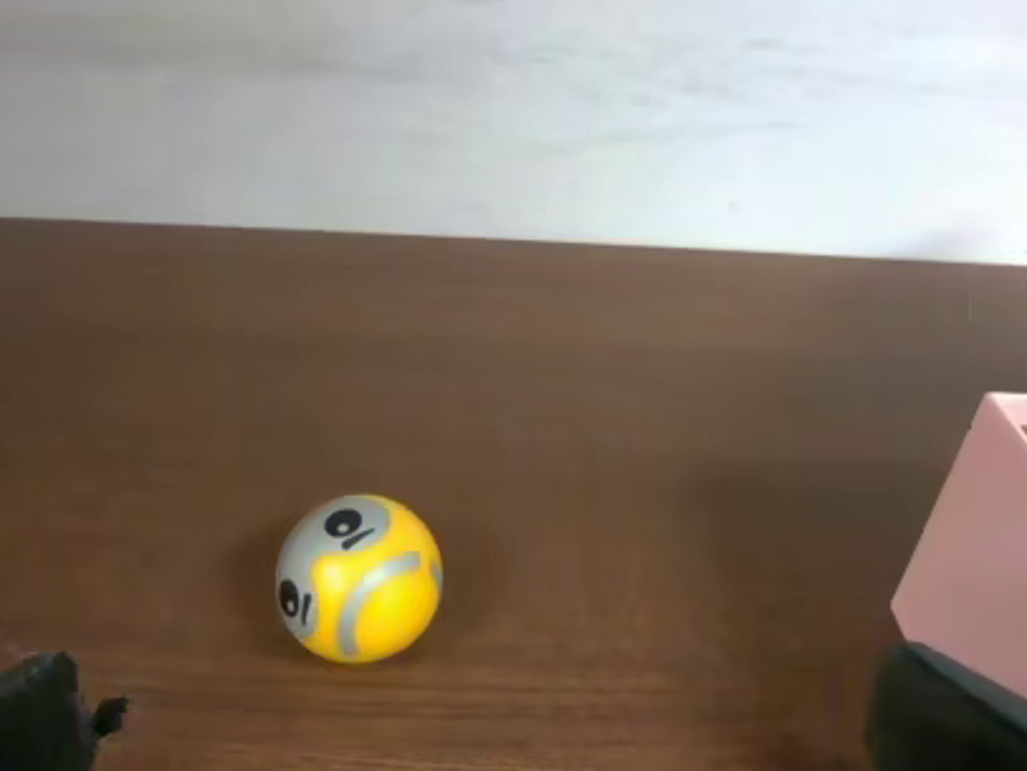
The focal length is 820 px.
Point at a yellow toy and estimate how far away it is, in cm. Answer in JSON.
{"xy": [360, 562], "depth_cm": 27.4}
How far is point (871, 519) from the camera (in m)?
0.370
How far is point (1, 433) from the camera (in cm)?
40.6
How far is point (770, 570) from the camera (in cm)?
34.3
